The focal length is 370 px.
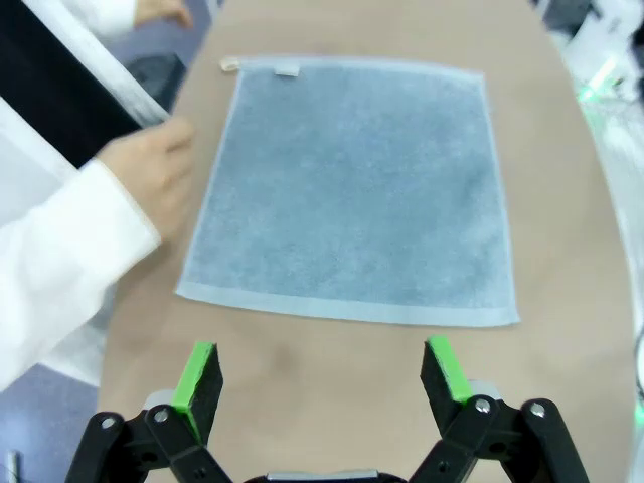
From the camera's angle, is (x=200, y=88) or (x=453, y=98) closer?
(x=453, y=98)

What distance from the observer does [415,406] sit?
30.4 cm

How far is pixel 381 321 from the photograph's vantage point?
33.5 centimetres

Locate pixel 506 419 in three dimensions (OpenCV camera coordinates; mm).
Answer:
(54, 50, 89)

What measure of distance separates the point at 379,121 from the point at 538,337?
303mm

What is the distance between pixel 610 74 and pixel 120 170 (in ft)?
2.929

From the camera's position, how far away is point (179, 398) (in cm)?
9.9

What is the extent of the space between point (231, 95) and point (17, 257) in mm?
346

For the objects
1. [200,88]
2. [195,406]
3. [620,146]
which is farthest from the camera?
[620,146]

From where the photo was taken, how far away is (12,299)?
0.200 meters

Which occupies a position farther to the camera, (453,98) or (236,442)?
(453,98)

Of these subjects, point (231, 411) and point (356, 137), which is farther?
point (356, 137)

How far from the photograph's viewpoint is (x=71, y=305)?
23.9 centimetres

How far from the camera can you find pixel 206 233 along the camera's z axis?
380 millimetres

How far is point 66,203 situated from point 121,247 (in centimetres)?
5.5

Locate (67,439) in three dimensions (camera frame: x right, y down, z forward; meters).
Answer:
(-1.040, 0.787, 1.093)

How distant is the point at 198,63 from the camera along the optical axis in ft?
1.612

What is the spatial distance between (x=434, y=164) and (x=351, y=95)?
0.141 meters

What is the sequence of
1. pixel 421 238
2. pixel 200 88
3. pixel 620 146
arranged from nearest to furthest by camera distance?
pixel 421 238 → pixel 200 88 → pixel 620 146

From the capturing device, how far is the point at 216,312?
1.145 feet

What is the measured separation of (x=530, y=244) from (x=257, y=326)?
30.0cm

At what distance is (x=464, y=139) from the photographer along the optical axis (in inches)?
15.95

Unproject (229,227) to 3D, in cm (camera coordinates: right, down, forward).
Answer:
(-9.7, -2.1, 38.0)
